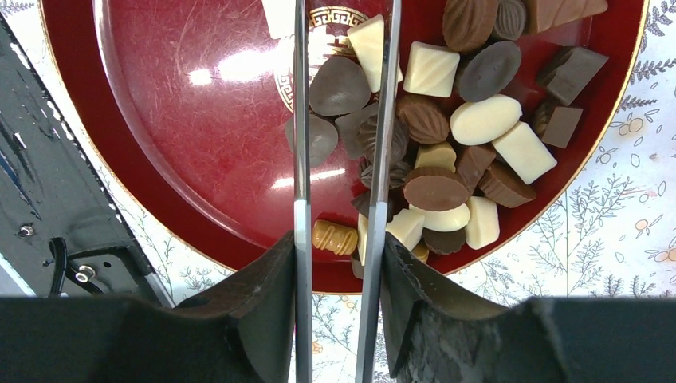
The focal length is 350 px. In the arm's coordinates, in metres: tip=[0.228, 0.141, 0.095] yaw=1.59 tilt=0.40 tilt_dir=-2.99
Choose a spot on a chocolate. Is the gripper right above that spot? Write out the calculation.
Chocolate: pixel (575, 64)
Where the gripper would land: (348, 161)
Gap right in the image ≈ 0.114 m
Gap up in the image ≈ 0.064 m
Image right, in the arm's axes = (cos(yaw), sin(yaw)) = (cos(1.59), sin(1.59)) = (-0.019, 1.000)
Image up, in the arm's axes = (-sin(yaw), cos(yaw)) = (-1.000, -0.019)
Move = gap right * image right + gap up * image up = 0.114 * (-0.019, 1.000) + 0.064 * (-1.000, -0.019) = (-0.066, 0.113) m
Target = tip + move = (0.228, 0.141) + (-0.066, 0.113) = (0.162, 0.254) m
Distance to move = sqrt((-0.066)^2 + 0.113^2) = 0.131 m
Lined up (within 0.02 m)? 0.131 >= 0.02, so no
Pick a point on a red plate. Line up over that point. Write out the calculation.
Red plate: pixel (190, 140)
Where the gripper would land: (348, 161)
Gap right in the image ≈ -0.105 m
Gap up in the image ≈ 0.013 m
Image right, in the arm's axes = (cos(yaw), sin(yaw)) = (cos(1.59), sin(1.59)) = (-0.019, 1.000)
Image up, in the arm's axes = (-sin(yaw), cos(yaw)) = (-1.000, -0.019)
Move = gap right * image right + gap up * image up = -0.105 * (-0.019, 1.000) + 0.013 * (-1.000, -0.019) = (-0.011, -0.105) m
Target = tip + move = (0.228, 0.141) + (-0.011, -0.105) = (0.217, 0.036) m
Distance to move = sqrt((-0.011)^2 + (-0.105)^2) = 0.106 m
Lined up to begin with (within 0.02 m)? 0.106 >= 0.02, so no
